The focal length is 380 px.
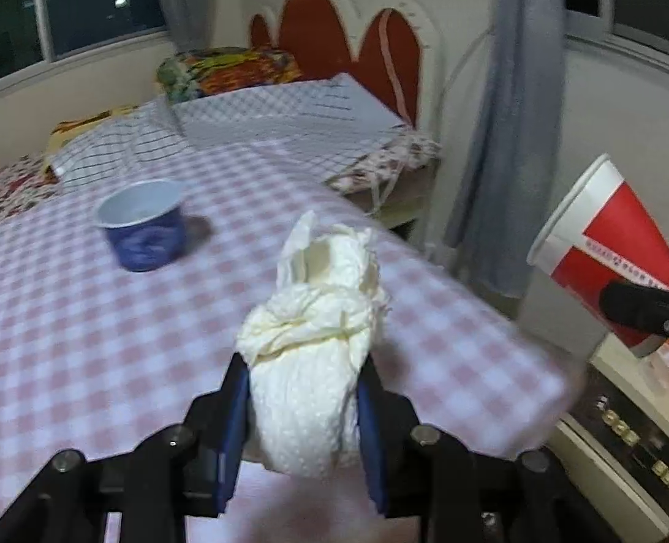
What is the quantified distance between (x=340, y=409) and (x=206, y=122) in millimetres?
1555

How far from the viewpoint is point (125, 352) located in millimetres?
214

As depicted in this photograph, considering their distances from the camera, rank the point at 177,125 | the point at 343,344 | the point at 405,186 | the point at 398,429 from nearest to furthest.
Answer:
the point at 398,429 < the point at 343,344 < the point at 405,186 < the point at 177,125

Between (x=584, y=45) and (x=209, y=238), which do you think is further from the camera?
(x=584, y=45)

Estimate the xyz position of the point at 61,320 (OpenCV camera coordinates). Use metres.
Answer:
(-0.211, 0.039, 0.233)

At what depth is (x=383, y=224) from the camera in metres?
1.193

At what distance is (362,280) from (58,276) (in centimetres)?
30.6

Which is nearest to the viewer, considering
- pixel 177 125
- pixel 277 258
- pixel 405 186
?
pixel 277 258

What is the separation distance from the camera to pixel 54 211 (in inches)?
14.87

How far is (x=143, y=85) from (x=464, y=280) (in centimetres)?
201.8

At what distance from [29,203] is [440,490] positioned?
1402 mm

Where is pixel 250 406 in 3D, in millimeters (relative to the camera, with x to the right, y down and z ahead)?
(-24, 39, 102)

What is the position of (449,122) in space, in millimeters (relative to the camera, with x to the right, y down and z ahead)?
(367, -460, 1062)

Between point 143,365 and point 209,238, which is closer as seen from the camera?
point 143,365

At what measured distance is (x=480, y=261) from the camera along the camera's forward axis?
0.950 m

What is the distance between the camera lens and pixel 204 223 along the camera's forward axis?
0.339 meters

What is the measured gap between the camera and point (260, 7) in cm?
163.8

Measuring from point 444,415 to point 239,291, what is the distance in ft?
0.536

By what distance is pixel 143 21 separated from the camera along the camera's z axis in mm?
1645

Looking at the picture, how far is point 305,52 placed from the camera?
4.741 ft

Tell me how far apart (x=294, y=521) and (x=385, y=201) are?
1046 mm

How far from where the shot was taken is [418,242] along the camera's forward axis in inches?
54.39

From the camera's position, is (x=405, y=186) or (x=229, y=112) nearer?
(x=405, y=186)
